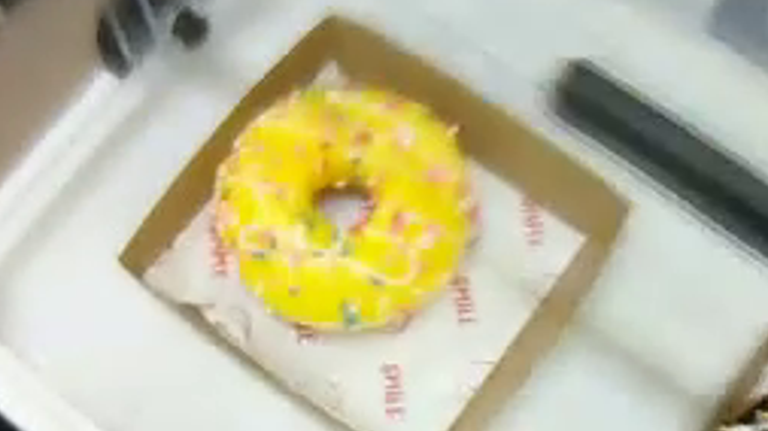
How wide must the gripper open to fit around the yellow donut (m)? Round it. Digits only.

0.09

What is the depth value of the cardboard box seen at (517, 156) (m)? Round it. Digits only.

0.41

How far away from the viewer does the yellow donut sit (m)? Round it. Digits only.

0.39

